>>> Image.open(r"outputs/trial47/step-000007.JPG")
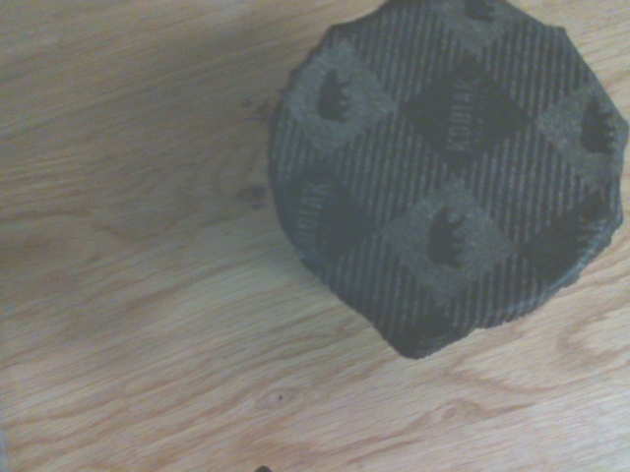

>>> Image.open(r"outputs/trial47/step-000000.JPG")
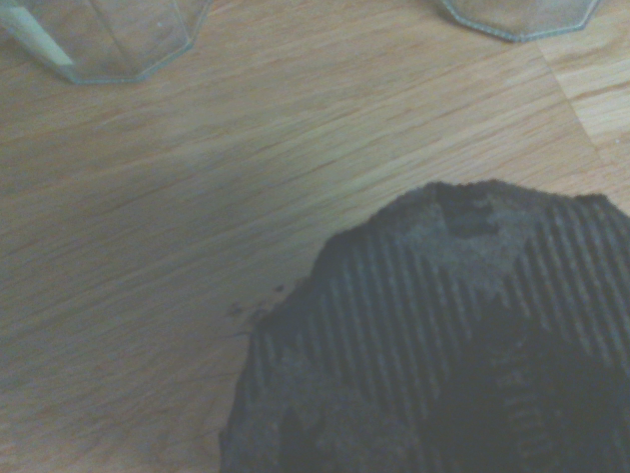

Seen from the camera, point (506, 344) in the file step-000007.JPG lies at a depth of 236 millimetres.
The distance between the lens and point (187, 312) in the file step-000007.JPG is 239 millimetres.
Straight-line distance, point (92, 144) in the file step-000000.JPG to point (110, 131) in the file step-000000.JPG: 7 millimetres.
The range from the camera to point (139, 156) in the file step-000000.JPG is 190 millimetres.
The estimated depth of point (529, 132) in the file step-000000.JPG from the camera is 184 millimetres.
